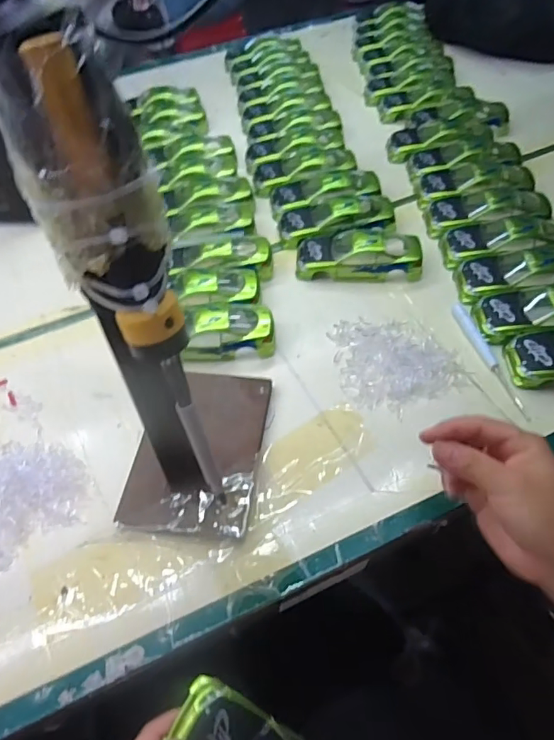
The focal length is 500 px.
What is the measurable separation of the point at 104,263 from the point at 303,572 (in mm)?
259

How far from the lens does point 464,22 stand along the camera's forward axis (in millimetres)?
813

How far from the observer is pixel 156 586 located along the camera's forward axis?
35.0 cm

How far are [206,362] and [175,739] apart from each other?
0.298 m

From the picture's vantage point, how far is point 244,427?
0.417m

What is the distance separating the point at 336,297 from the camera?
1.712 ft

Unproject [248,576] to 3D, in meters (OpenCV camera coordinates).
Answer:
(-0.020, 0.148, 0.348)

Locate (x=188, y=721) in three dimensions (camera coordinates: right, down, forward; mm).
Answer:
(-48, 192, 259)

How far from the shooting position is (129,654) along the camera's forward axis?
0.321 m

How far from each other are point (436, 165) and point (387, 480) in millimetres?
408

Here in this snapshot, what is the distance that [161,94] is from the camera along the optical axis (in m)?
0.741

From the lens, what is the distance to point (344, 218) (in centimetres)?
56.1

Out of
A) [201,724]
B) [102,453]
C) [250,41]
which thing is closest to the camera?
[201,724]

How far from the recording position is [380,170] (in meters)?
0.660

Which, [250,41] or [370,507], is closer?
[370,507]

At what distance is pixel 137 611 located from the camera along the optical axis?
0.340 metres

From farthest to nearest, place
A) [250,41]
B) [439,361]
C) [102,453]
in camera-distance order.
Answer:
[250,41]
[439,361]
[102,453]

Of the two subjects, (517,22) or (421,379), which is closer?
(421,379)

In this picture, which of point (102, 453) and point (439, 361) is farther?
point (439, 361)

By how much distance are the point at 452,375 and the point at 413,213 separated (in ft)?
0.789

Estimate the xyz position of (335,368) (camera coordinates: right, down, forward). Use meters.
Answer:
(0.054, -0.001, 0.466)

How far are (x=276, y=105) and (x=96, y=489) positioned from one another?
577 millimetres

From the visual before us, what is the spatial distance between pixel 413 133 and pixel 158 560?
59.2 cm
